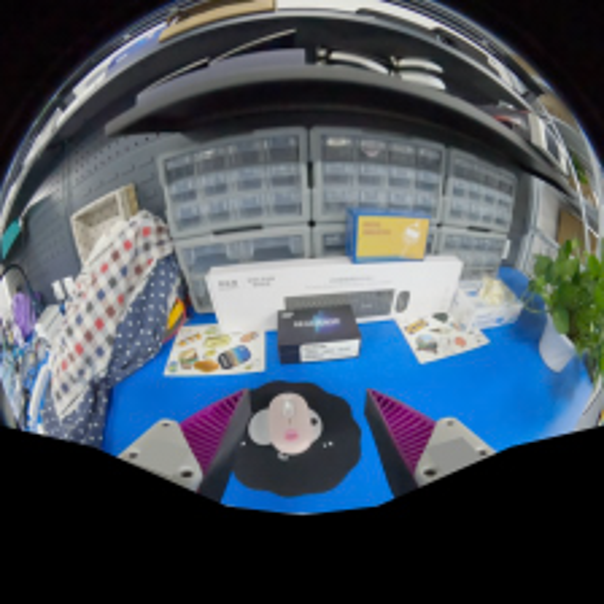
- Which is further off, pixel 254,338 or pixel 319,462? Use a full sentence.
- Of the pair pixel 254,338 and pixel 319,462, the one farther out is pixel 254,338.
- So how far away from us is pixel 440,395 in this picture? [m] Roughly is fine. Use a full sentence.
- Along the camera's viewing axis, pixel 440,395 is 0.33 m out.
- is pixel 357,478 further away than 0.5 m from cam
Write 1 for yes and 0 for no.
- 0
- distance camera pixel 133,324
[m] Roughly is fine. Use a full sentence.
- Measured from the camera, pixel 133,324 is 0.38 m away.
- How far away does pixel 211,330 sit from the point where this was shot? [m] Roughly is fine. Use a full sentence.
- The depth of pixel 211,330 is 0.51 m.
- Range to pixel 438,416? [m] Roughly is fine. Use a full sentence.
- From where the picture was taken, pixel 438,416 is about 0.30 m away.
